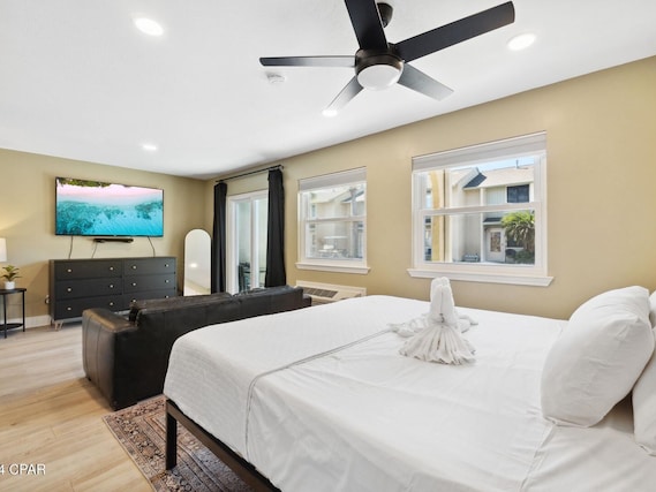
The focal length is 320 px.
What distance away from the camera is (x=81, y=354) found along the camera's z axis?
3.44 metres

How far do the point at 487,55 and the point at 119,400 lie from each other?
346 centimetres

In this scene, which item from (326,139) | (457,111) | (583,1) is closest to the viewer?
(583,1)

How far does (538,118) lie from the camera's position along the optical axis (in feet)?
8.44

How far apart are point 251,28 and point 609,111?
250 centimetres

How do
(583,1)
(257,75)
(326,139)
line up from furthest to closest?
1. (326,139)
2. (257,75)
3. (583,1)

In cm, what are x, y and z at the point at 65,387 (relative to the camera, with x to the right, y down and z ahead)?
(-214, 115, 265)

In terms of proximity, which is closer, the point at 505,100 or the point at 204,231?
the point at 505,100

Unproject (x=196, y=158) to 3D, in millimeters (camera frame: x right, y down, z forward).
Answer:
(-1910, -1276, 4717)

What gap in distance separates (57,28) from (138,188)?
12.6 feet

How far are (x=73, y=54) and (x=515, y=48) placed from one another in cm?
289

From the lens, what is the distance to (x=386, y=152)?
139 inches

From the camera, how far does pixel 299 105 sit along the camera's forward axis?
115 inches

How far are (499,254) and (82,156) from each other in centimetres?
551

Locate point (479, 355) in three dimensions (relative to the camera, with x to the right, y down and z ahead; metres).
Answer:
(0.68, 0.49, 1.44)

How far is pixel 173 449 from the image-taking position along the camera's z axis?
1701 mm

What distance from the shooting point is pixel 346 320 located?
6.57 ft

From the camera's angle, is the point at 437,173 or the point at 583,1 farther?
the point at 437,173

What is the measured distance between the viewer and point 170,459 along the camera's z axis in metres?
1.70

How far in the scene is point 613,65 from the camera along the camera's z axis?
2.24 meters

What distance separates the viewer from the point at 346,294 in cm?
386

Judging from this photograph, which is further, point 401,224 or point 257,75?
point 401,224

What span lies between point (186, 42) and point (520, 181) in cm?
275
